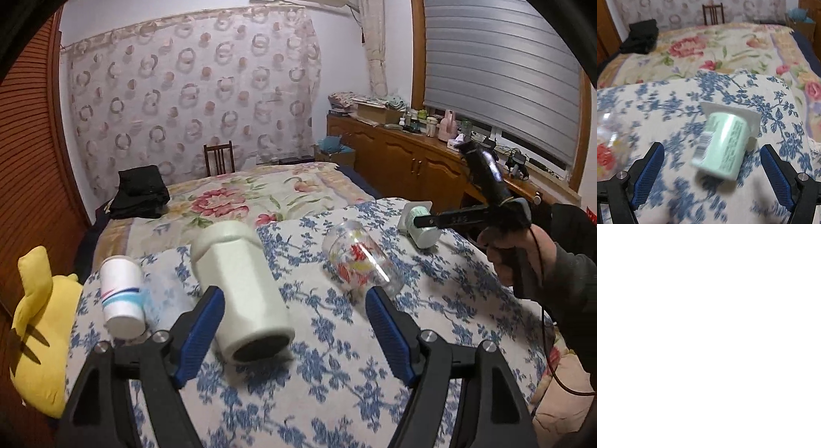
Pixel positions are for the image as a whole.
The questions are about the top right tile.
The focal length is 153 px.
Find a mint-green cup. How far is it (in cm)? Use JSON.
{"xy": [721, 143], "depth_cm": 12.7}
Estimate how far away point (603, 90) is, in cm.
29.6
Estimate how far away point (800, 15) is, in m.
1.206
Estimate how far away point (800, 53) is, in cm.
73.2
